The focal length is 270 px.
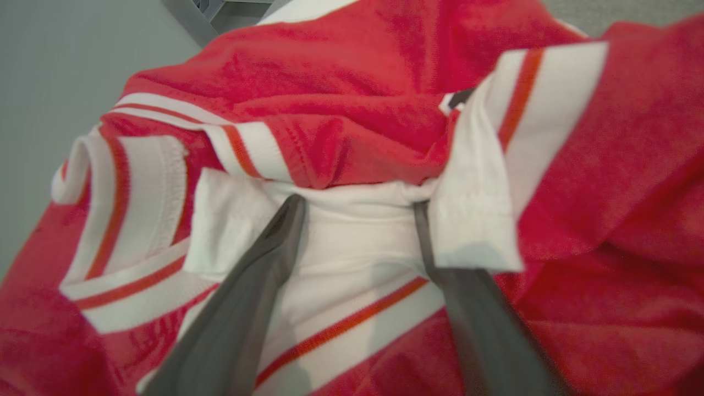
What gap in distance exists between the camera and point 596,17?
11.3cm

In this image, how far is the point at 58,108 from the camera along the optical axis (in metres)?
0.370

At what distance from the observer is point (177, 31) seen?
0.494 metres

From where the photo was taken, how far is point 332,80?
11.5cm

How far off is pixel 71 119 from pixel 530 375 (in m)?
0.592

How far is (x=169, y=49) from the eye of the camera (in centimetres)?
49.1

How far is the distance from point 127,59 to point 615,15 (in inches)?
23.80

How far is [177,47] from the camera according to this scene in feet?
1.653

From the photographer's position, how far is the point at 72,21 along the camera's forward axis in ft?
1.140

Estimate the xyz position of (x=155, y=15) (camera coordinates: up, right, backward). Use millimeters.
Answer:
(301, -338, -445)

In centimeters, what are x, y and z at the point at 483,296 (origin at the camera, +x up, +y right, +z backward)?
(-2.8, 3.4, -6.8)

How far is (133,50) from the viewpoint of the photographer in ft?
1.429

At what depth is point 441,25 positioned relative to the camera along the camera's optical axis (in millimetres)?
113

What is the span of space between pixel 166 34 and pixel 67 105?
0.205 metres

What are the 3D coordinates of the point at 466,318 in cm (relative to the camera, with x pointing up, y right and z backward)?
(-3.3, 2.9, -6.7)

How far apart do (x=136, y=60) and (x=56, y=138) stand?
176 millimetres
